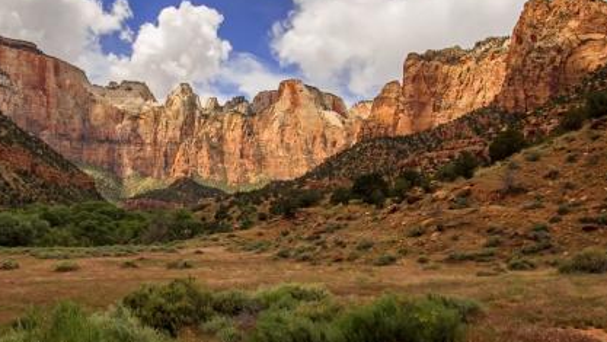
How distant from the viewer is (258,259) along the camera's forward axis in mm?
35573

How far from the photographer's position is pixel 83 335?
4.49 m

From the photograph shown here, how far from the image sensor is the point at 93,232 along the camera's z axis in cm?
6125

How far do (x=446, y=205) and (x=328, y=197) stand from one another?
29393mm

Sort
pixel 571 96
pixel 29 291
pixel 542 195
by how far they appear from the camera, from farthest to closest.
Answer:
pixel 571 96
pixel 542 195
pixel 29 291

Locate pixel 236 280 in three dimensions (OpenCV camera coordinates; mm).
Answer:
(-2770, 4419, 24995)

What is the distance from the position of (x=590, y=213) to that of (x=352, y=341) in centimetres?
2209

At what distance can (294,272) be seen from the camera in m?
27.8

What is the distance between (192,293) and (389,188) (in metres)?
37.4

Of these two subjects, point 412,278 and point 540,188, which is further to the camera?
point 540,188

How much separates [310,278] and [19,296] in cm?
1087

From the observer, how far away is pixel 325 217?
5046 centimetres

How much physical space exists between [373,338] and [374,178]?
42447 mm

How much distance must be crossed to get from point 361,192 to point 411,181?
5.03m

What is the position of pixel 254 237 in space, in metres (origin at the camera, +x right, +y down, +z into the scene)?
(-4.20, 5.52, 50.94)

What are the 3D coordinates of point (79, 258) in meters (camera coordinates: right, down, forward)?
(-14.48, 5.63, 38.62)

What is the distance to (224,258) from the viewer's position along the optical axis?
123ft

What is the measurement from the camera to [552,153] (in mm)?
40023

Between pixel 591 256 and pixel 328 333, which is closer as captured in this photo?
pixel 328 333

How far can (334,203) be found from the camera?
56.1 meters

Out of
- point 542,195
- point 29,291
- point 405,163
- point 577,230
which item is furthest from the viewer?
point 405,163

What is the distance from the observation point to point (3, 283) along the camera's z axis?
24.1m

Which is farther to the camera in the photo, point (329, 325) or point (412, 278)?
point (412, 278)
